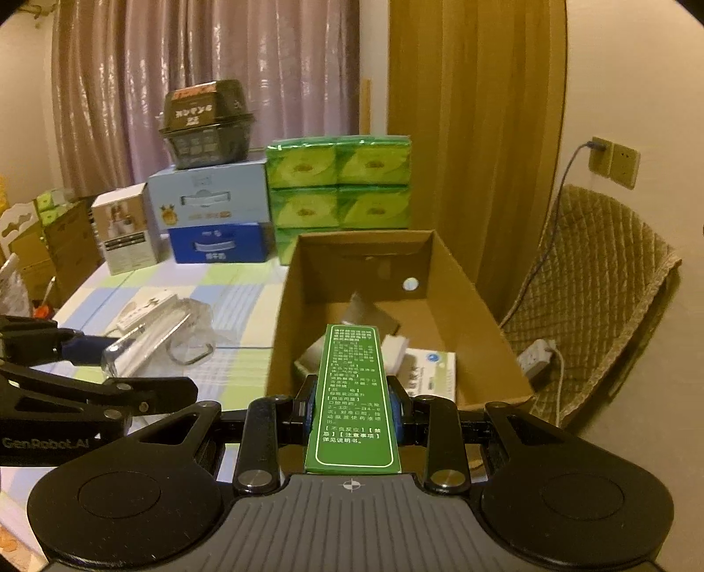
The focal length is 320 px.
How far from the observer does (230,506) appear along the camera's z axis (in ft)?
0.16

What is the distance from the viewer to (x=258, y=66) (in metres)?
1.24

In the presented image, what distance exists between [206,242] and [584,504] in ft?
2.43

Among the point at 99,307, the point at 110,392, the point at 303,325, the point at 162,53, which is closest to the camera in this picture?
the point at 110,392

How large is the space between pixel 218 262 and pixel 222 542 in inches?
28.53

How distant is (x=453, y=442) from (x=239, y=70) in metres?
1.74

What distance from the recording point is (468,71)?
626mm

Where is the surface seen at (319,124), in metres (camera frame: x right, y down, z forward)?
(-0.150, -0.856, 1.403)

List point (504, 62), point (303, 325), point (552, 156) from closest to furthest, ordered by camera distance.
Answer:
point (303, 325) < point (504, 62) < point (552, 156)

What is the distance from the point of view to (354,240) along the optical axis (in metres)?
0.50

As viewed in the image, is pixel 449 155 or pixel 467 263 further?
pixel 467 263

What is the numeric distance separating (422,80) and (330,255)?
0.52 m

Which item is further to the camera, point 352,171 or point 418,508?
point 352,171

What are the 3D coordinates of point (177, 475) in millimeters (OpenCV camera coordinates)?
(-34, 33, 51)

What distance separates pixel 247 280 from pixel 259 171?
21.6cm

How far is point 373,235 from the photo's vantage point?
0.50 m

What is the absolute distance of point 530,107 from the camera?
671 mm

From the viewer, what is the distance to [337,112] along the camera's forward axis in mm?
1361

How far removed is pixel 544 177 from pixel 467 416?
3.147 ft

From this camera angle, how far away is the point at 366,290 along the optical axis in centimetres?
55.2

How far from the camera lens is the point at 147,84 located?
3.813ft

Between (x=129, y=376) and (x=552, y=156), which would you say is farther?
(x=552, y=156)

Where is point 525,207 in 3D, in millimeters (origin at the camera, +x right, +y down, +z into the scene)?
(513, -286, 843)
